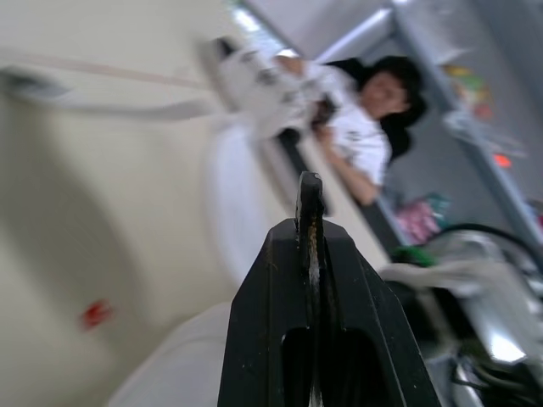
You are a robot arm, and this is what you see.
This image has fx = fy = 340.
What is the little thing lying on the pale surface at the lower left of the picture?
A small, blurry red object
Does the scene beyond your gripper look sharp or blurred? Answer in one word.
Blurred
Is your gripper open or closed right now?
My gripper looks closed.
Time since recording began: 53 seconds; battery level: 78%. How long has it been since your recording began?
53 seconds
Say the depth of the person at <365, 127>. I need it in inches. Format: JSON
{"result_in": 49.3}
